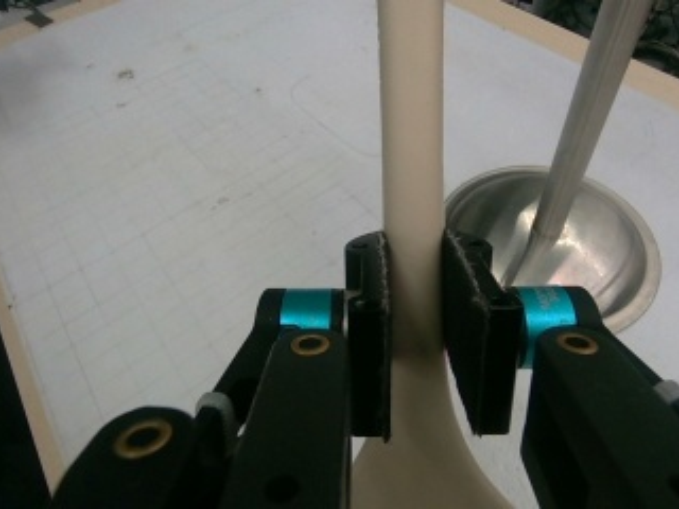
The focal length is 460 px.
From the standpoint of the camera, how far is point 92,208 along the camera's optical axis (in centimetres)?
38.2

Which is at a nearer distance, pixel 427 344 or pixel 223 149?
pixel 427 344

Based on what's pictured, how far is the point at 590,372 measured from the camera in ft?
0.196

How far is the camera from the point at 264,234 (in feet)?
1.122

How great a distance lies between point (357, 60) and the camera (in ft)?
1.524

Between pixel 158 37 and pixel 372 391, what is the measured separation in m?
0.582

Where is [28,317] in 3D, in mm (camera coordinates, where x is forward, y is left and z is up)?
(327, 212, -43)

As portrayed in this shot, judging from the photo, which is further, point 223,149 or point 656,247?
point 223,149

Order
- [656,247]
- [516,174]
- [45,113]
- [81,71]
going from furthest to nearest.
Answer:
1. [81,71]
2. [45,113]
3. [516,174]
4. [656,247]

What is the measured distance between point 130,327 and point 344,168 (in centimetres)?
19.4

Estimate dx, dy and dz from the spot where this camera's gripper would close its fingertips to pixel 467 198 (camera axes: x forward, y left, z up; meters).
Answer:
(0.224, -0.080, 0.048)

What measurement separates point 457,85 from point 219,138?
0.221 metres

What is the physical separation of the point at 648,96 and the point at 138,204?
43.7 cm

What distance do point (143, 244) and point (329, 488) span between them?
0.340 metres

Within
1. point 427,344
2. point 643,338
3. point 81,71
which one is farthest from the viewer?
point 81,71

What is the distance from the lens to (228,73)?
479mm

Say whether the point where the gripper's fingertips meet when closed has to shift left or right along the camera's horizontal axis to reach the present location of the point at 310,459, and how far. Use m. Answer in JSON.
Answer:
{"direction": "left", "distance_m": 0.019}

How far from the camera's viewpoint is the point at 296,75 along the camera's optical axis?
0.460m

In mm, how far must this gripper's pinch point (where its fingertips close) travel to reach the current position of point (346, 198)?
247

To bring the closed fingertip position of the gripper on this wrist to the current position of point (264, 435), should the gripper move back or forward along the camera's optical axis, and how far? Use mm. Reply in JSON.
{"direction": "back", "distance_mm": 60}

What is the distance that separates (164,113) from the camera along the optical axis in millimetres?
449

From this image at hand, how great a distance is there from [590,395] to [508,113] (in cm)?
37.9

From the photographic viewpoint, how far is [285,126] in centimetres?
41.5

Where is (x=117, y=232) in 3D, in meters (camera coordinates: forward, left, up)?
(0.363, 0.169, 0.017)

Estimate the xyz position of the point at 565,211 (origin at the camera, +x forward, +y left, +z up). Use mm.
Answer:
(270, -136, 26)

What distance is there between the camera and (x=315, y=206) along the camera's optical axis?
352 millimetres

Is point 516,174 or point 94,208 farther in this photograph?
point 94,208
